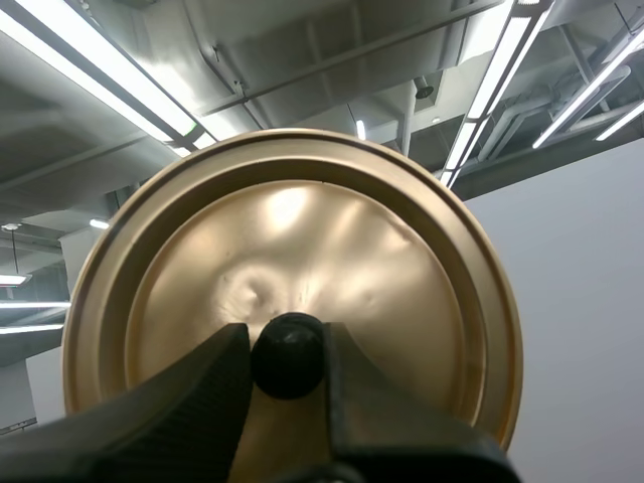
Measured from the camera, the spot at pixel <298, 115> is 2.52 m away.
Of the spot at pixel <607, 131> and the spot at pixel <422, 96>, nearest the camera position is the spot at pixel <422, 96>.
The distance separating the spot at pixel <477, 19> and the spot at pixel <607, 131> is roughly 2.88 m.
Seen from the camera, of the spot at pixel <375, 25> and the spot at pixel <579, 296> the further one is the spot at pixel <375, 25>.
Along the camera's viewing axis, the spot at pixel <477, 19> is 2.05 m out.
